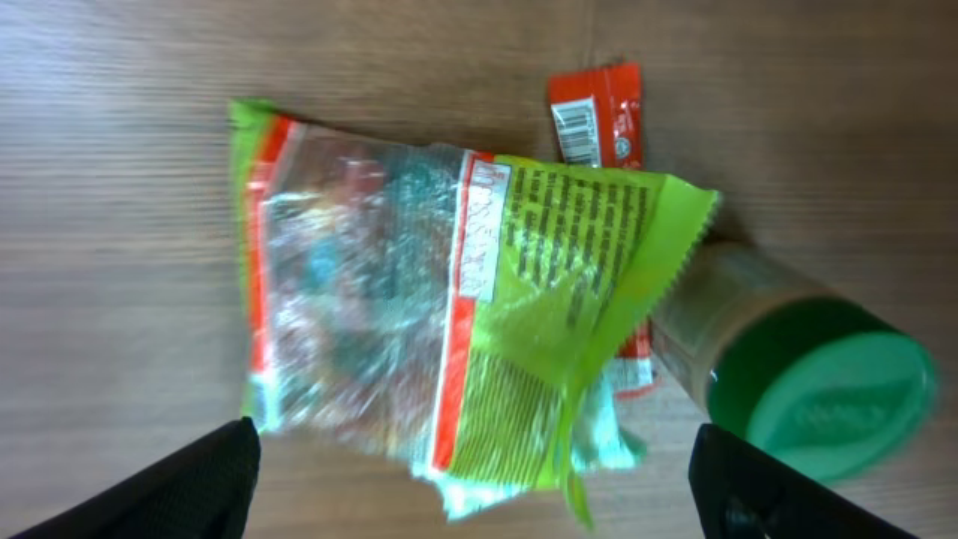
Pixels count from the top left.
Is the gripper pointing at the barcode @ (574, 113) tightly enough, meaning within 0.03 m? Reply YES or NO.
NO.

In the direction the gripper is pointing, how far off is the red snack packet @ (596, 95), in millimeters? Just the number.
126

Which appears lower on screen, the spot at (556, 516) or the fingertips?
The spot at (556, 516).

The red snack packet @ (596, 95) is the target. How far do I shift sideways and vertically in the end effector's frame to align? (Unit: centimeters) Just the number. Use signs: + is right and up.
[+4.6, +5.4]

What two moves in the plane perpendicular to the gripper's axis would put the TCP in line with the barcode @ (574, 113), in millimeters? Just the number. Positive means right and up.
[+38, +48]

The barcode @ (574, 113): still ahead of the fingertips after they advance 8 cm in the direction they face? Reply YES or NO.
YES.

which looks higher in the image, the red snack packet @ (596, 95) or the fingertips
The red snack packet @ (596, 95).

